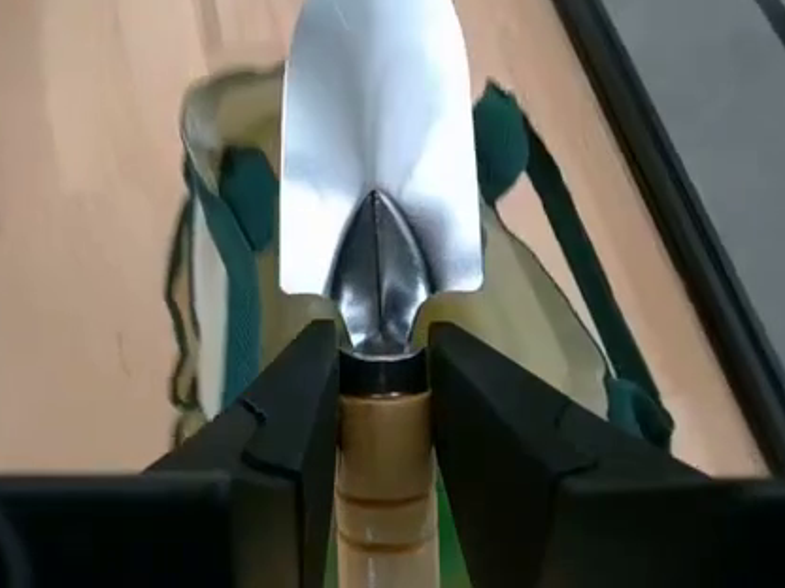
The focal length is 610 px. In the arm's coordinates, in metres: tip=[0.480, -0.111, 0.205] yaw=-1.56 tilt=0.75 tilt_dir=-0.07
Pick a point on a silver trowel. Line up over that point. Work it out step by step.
Silver trowel: at (378, 174)
Where the gripper would land: (391, 351)
Gap right in the picture ≈ -0.005 m
Gap up in the picture ≈ 0.026 m
Picture right, in the arm's axes = (cos(yaw), sin(yaw)) = (cos(-1.56), sin(-1.56)) = (0.011, -1.000)
Picture up, in the arm's axes = (-sin(yaw), cos(yaw)) = (1.000, 0.011)
Move = gap right × picture right + gap up × picture up = -0.005 × (0.011, -1.000) + 0.026 × (1.000, 0.011) = (0.026, 0.005) m
Target = tip + move = (0.480, -0.111) + (0.026, 0.005) = (0.506, -0.106) m
Distance to move = √(0.026² + 0.005²) = 0.026 m
Already lined up (within 0.02 m)? 0.026 ≥ 0.02, so no
